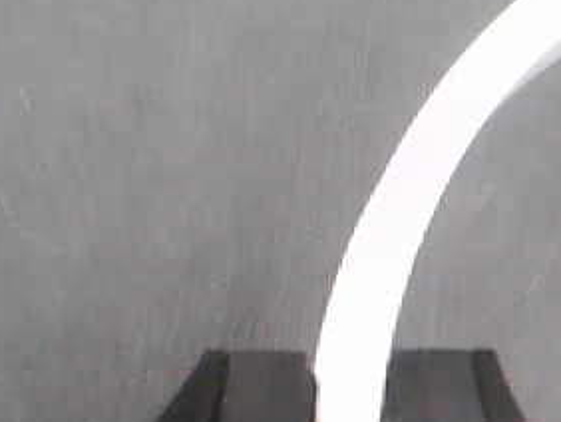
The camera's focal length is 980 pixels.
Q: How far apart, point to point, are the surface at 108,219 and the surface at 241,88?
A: 7.1 cm
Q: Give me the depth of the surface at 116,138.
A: 37.5 cm
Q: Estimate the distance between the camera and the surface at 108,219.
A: 35.7 cm
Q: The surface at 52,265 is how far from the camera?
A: 35.2 cm
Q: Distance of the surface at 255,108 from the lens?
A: 37.2 cm
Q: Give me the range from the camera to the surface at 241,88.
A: 37.8 cm
